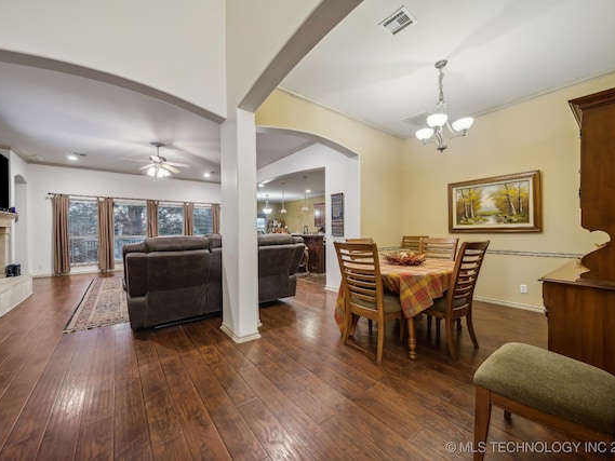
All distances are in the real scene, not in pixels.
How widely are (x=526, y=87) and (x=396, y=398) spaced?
390 cm

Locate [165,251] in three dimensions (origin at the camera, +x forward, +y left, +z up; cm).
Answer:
(256, 149, -22)

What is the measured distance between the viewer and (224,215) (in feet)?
8.69

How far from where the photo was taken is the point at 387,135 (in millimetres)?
4588

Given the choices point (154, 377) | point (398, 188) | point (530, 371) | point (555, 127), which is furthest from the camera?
point (398, 188)

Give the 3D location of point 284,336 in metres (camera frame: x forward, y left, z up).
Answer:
(2.54, 0.24, -1.08)

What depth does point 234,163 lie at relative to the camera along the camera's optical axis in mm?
2446

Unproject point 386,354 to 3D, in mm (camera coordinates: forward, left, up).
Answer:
(2193, -668, -1069)

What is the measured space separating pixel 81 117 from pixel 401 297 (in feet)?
16.0

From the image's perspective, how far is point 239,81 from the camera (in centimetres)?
227

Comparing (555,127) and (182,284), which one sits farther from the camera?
(555,127)

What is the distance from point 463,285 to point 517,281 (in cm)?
208

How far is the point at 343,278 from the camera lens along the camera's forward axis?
236cm

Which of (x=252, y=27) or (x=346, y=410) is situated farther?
(x=252, y=27)

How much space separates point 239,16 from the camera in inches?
88.7

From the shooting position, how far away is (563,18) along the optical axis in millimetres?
2212

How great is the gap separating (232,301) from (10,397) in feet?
5.09

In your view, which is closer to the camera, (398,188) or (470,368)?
(470,368)

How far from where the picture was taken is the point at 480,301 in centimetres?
387

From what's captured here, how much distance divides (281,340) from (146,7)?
3176 millimetres

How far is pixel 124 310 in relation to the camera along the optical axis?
3255mm

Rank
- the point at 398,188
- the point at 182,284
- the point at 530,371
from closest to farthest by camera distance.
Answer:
the point at 530,371
the point at 182,284
the point at 398,188

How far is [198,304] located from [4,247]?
3.94 m
